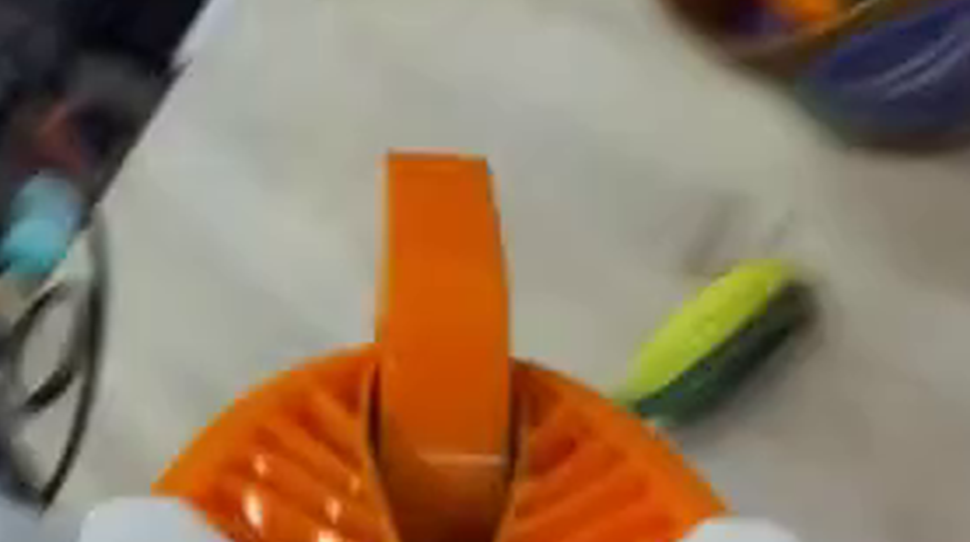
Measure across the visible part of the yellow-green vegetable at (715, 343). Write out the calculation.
True span ≈ 4.1 cm
Edges: (679, 304), (748, 379)
Span in pixels = √((748 - 679)² + (379 - 304)²) = 102 px
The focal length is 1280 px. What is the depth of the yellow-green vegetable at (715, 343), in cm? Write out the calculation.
Distance = focal length · true span / span in pixels = 1280 · 4.1 / 102 = 51.5 cm
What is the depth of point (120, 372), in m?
0.860
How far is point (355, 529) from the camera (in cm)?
16.4
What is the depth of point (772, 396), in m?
0.512
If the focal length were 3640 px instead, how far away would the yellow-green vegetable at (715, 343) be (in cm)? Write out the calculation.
Distance = focal length · true span / span in pixels = 3640 · 4.1 / 102 = 146.3 cm
